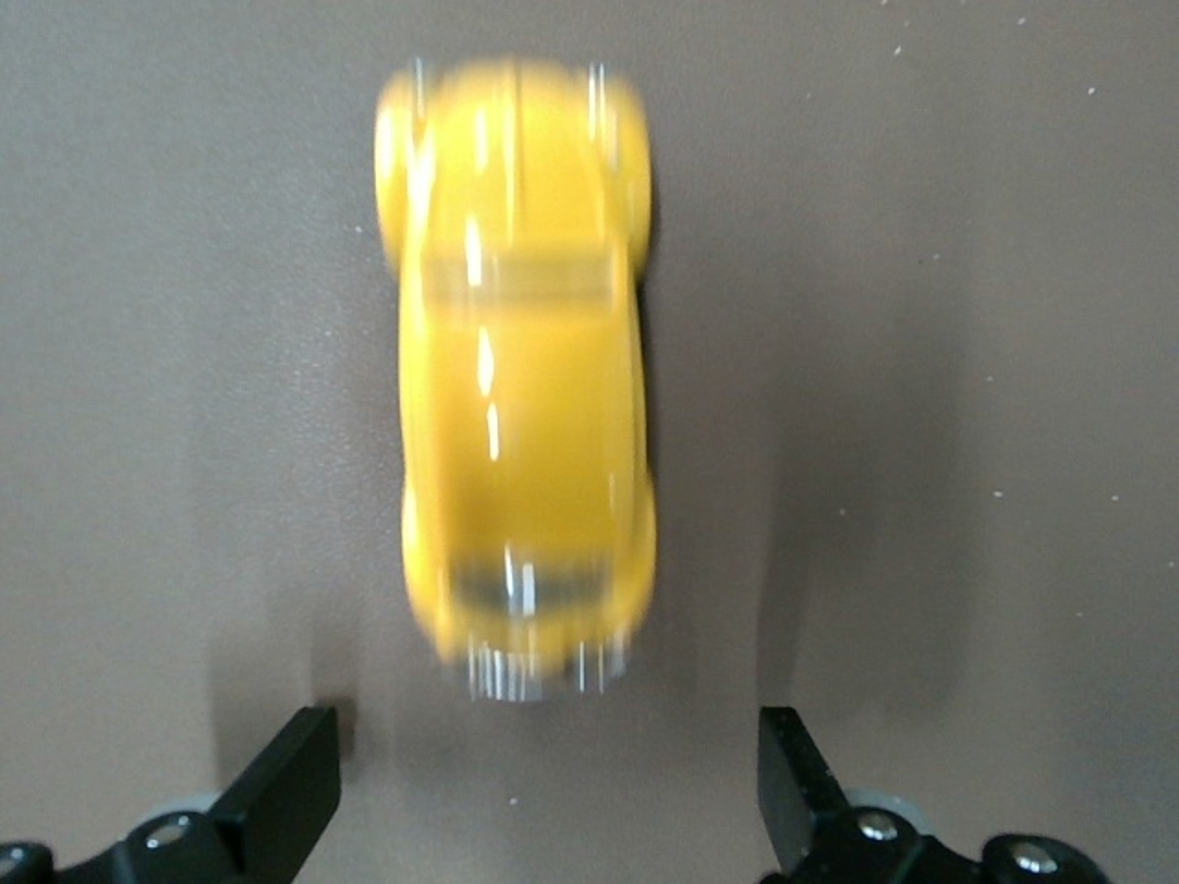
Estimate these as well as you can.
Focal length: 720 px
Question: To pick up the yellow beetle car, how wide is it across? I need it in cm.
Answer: 4.0 cm

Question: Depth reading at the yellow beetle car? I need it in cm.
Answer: 10.9 cm

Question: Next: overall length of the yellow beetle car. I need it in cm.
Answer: 12.6 cm

